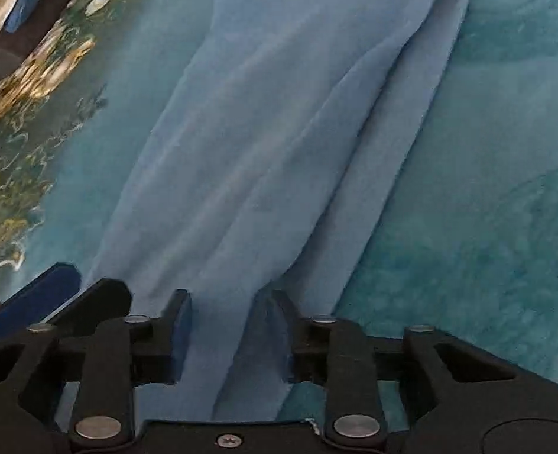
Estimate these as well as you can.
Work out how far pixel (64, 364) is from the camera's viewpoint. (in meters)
Approximately 0.080 m.
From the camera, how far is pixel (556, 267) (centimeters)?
I'd say 13.4 cm.
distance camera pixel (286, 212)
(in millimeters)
Somewhere near 164 mm.
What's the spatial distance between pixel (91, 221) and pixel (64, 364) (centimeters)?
I'd say 23.3 cm.
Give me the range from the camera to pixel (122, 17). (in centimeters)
That's 46.5 cm.
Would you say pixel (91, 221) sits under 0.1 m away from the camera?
No
